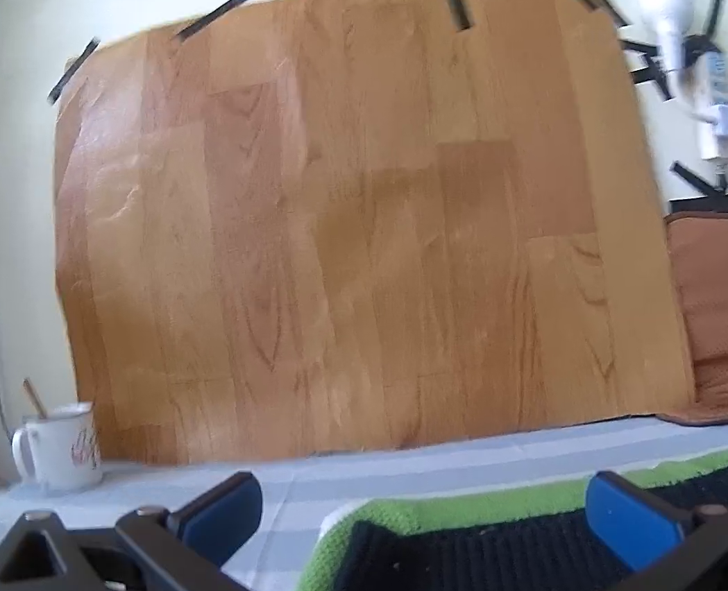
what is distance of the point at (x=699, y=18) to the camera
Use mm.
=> The scene depth at the point at (x=699, y=18) is 542 millimetres.
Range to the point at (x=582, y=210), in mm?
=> The depth of the point at (x=582, y=210) is 544 millimetres.
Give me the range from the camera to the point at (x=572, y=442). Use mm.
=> The scene depth at the point at (x=572, y=442) is 452 millimetres.
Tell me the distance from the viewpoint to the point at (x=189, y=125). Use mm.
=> Measured from the camera, the point at (x=189, y=125) is 573 millimetres away.
